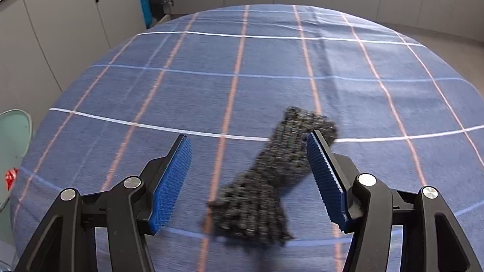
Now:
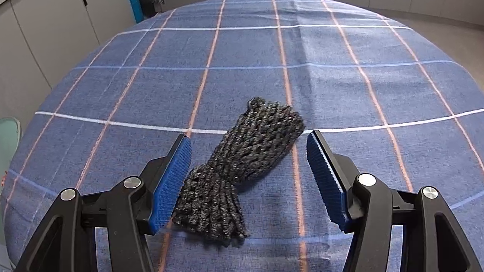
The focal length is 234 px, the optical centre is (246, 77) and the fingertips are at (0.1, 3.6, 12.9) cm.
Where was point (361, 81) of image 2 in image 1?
[383, 95]
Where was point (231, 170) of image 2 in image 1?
[277, 176]
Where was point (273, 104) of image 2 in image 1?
[309, 113]
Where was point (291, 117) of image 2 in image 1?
[327, 126]
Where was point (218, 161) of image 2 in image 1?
[264, 167]
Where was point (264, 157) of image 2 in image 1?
[307, 164]
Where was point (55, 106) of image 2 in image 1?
[73, 104]
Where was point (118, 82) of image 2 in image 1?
[143, 83]
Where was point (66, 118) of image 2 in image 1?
[87, 118]
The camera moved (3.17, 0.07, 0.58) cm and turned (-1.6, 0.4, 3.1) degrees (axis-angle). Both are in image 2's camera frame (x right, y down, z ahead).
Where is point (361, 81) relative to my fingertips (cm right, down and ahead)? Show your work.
Same point in image 1: (383, 95)
Lens distortion: too large to triangulate
Depth by eye ~ 23.2 cm
Right of the camera ~ 12.5 cm
Down from the camera ~ 0.4 cm
From the fingertips = (right, down, depth) - fingertips = (12.5, 0.4, 23.2) - (0.1, 3.6, 12.9) = (12.4, -3.2, 10.3) cm
Would the fingertips close on that exact spot? no
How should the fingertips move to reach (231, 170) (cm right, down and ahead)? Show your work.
Same point in image 1: (277, 176)
Lens distortion: small
Corrected for the turn = (277, 176) rotated by (1.6, -0.4, -3.1) degrees = (280, 167)
Parallax in x = 280 - 231 = 49 px
Pixels from centre = 280 - 246 = 34 px
Depth = (focal length * move right - pixels from centre * move ahead) / parallax = (234 * 3.17 - 34 * 0.58) / 49 = (741.78 - 19.72) / 49 = 722.06 / 49 = 14.7 cm
Right of the camera ~ -1.0 cm
Down from the camera ~ 6.2 cm
From the fingertips = (right, down, depth) - fingertips = (-1.0, 6.2, 14.7) - (0.1, 3.6, 12.9) = (-1.1, 2.6, 1.8) cm
Would the fingertips close on that exact spot? no
